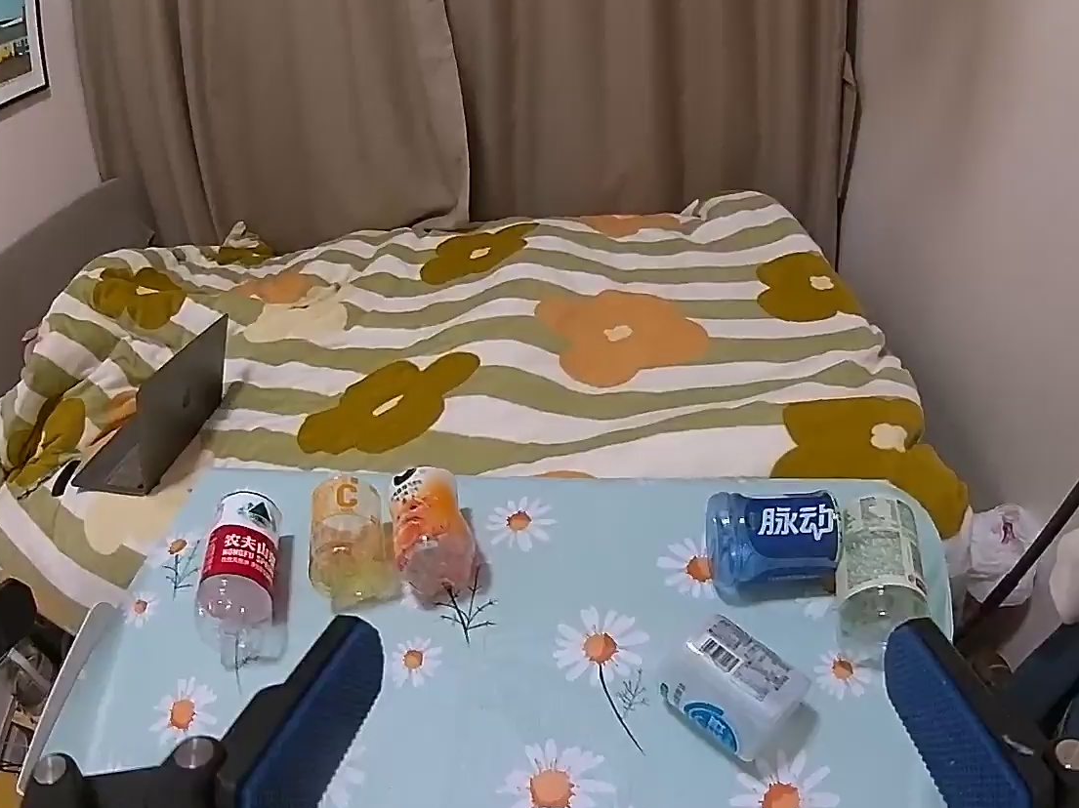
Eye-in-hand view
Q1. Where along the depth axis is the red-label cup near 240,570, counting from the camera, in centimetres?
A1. The camera is 36.4 centimetres from the red-label cup near 240,570.

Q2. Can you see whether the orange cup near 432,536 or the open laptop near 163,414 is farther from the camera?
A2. I'd go with the open laptop.

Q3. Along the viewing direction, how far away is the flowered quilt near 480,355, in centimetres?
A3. About 92.3 centimetres from the camera.

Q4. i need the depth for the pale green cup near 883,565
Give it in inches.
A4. It's about 14.0 inches away.

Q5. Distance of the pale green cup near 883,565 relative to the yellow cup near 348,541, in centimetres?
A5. About 36.2 centimetres, straight-line.

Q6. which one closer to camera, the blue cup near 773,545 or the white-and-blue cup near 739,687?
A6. The nearer one is the white-and-blue cup.

